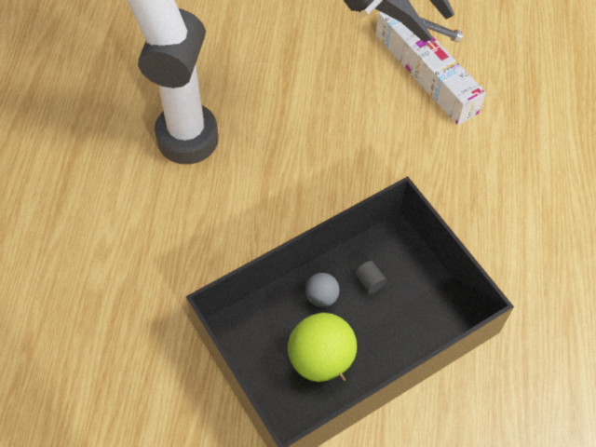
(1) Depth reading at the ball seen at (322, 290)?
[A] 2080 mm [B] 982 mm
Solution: [B]
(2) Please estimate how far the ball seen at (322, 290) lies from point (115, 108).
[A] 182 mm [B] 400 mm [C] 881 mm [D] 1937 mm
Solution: [B]
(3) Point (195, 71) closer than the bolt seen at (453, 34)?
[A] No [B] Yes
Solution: [A]
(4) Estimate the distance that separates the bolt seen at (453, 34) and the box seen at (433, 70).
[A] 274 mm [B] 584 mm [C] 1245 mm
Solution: [A]
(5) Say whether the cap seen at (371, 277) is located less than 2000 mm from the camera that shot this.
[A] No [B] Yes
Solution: [B]
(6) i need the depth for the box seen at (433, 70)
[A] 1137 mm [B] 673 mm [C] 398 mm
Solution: [A]
